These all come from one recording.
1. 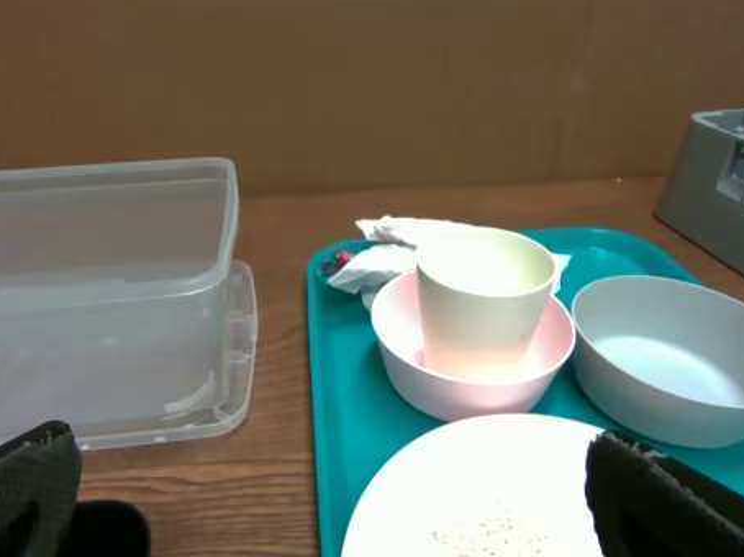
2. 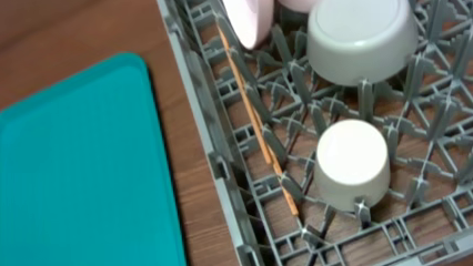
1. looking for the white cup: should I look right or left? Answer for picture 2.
right
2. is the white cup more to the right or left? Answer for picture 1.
right
